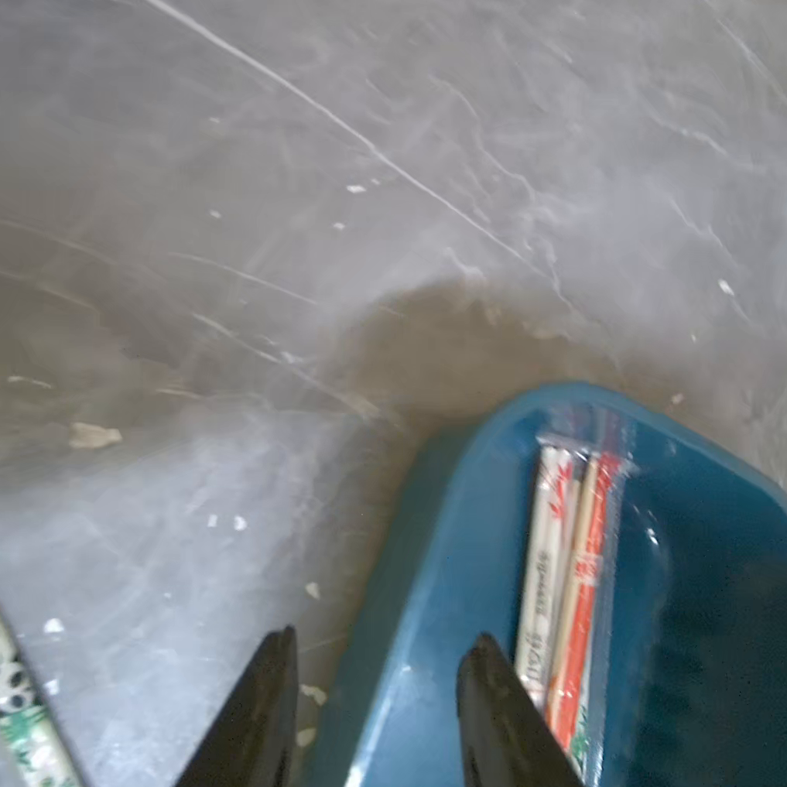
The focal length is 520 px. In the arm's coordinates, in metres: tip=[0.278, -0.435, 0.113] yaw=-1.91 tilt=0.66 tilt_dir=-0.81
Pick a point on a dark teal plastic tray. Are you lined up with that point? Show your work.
Dark teal plastic tray: pixel (719, 590)
Spot straight below the gripper: (275, 548)
Offset right in the image ≈ 0.182 m
Offset up in the image ≈ -0.023 m
Image right, in the arm's axes = (cos(yaw), sin(yaw)) = (cos(-1.91), sin(-1.91)) = (-0.333, -0.943)
Image up, in the arm's axes = (-sin(yaw), cos(yaw)) = (0.943, -0.333)
Move = offset right × image right + offset up × image up = 0.182 × (-0.333, -0.943) + (-0.023) × (0.943, -0.333) = (-0.082, -0.164) m
Target = tip + move = (0.278, -0.435) + (-0.082, -0.164) = (0.196, -0.599) m
Length of the move = √((-0.082)² + (-0.164)²) = 0.183 m
Lined up (within 0.02 m)? 0.183 ≥ 0.02, so no
